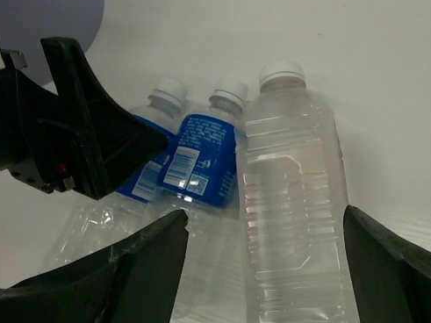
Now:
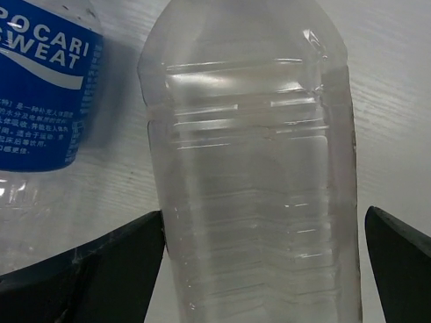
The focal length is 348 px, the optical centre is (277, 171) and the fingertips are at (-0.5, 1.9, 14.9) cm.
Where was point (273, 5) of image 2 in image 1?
[298, 97]
